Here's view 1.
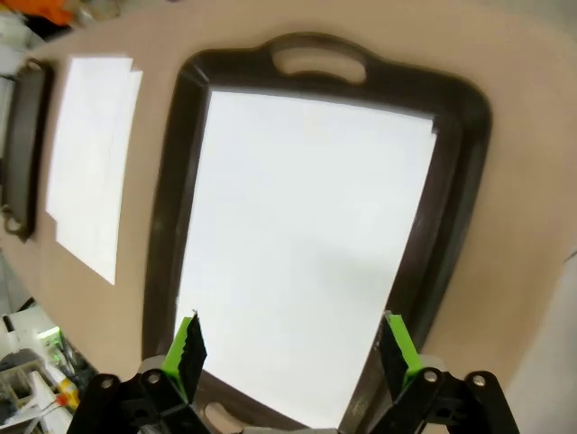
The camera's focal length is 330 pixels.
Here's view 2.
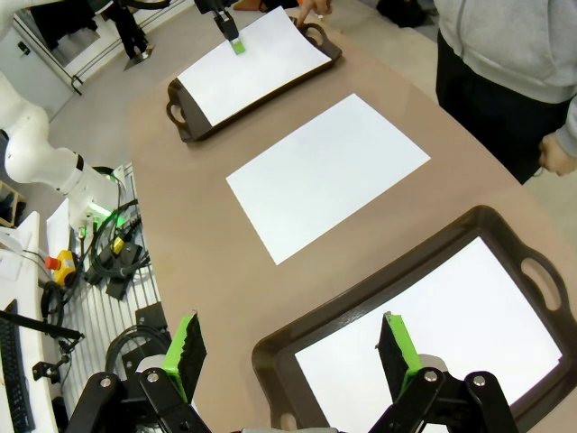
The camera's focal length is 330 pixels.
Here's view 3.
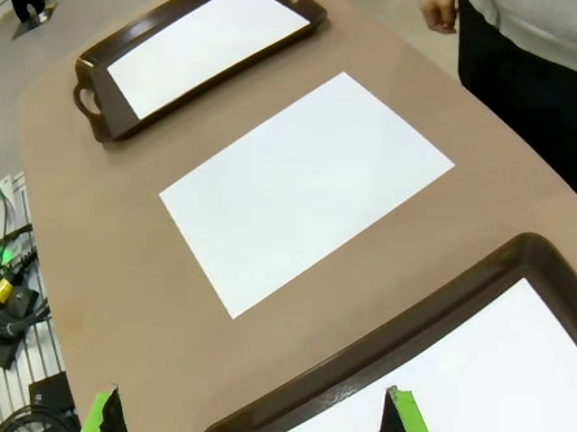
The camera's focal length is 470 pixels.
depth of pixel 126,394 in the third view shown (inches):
18
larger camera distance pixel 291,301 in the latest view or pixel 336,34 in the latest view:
pixel 336,34 in the latest view
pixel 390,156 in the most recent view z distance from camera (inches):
21
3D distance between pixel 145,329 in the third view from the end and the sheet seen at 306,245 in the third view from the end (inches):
9
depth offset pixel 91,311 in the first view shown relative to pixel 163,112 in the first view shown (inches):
5
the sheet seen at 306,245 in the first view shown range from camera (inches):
11
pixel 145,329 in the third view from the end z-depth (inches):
14
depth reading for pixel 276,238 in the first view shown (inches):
11
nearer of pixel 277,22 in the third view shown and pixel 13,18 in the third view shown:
pixel 277,22 in the third view shown
